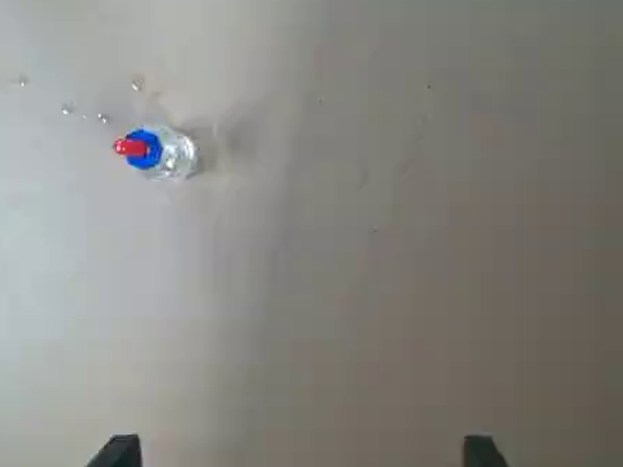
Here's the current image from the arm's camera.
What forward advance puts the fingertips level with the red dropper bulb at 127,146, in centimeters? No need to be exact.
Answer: 35 cm from the fingertips.
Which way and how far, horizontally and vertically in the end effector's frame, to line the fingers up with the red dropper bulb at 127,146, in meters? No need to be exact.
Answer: Shift 0.18 m left and 0.11 m up.
